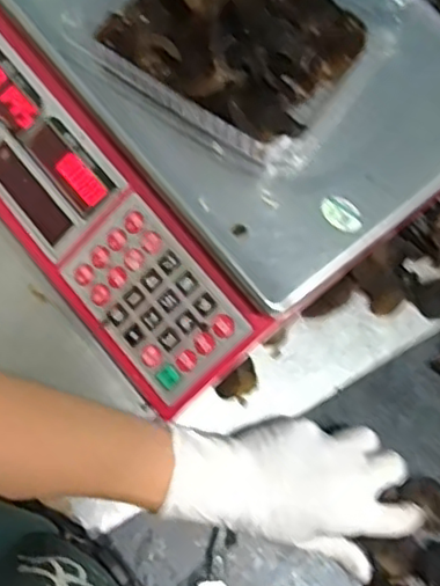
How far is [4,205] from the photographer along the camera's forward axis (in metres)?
0.513

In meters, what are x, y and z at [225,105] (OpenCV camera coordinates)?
(0.003, -0.108, 0.422)

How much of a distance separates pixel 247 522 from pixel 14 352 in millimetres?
212

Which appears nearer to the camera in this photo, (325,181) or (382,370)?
(325,181)

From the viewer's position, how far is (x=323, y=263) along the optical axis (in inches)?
17.27

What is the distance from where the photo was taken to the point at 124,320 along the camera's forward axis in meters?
0.482

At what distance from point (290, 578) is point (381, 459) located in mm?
103

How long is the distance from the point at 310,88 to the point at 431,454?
10.39 inches

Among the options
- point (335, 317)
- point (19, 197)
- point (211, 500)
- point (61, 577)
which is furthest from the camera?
point (335, 317)

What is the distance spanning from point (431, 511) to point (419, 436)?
5.2 centimetres

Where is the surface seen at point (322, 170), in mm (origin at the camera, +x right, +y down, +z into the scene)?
(64, -76, 454)

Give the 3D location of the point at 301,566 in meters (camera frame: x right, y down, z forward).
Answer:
(0.055, 0.184, 0.489)

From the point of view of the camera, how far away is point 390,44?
482 mm

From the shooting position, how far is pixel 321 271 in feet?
1.436

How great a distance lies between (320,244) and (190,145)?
0.329ft

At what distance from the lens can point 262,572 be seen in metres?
0.488

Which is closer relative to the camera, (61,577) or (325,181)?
(61,577)

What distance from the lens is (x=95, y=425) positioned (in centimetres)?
39.0

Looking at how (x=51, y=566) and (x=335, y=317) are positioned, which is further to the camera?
(x=335, y=317)

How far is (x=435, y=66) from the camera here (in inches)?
18.83

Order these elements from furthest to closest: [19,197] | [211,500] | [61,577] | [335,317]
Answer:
[335,317] → [19,197] → [211,500] → [61,577]

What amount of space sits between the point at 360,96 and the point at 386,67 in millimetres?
29

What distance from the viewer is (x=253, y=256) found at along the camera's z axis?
0.438m
